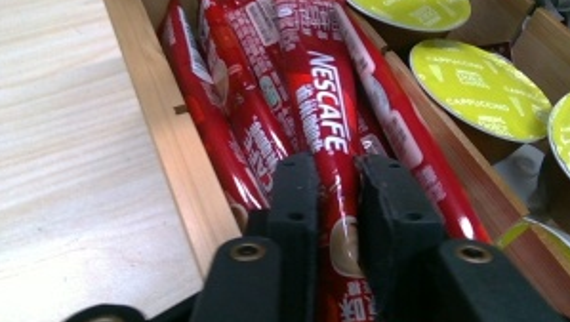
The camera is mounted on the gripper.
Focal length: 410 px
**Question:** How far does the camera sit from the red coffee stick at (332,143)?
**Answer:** 9.6 centimetres

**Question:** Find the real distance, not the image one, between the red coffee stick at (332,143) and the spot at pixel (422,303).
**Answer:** 4.1 centimetres

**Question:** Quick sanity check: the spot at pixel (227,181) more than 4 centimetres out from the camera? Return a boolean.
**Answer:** True

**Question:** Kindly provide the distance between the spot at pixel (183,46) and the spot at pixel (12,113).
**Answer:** 12.2 centimetres

